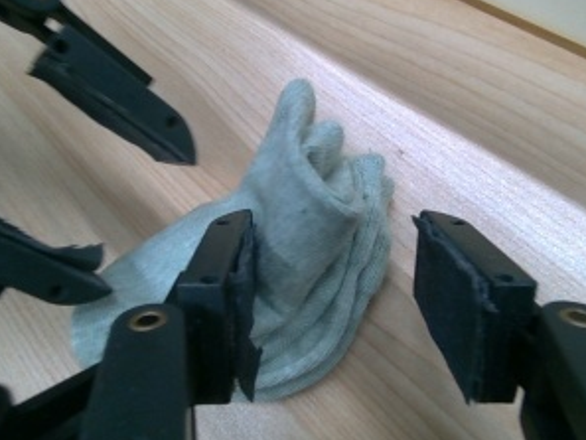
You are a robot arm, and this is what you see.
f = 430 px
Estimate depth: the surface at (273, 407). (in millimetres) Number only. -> 115
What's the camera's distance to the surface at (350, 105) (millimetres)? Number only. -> 141
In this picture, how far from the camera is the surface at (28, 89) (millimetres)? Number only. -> 180
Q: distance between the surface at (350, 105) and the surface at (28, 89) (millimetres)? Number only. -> 137
